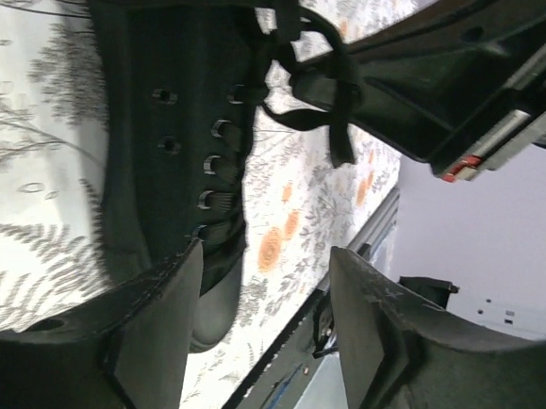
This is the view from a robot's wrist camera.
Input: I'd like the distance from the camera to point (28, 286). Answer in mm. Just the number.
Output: 167
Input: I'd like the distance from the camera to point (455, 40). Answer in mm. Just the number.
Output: 162
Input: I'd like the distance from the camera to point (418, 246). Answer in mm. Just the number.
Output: 845
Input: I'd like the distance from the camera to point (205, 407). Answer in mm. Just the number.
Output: 314
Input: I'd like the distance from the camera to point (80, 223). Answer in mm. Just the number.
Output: 183
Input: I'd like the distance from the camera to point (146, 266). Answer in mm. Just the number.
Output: 186
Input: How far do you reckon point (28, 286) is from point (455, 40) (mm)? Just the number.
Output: 202
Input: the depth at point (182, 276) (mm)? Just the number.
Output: 114
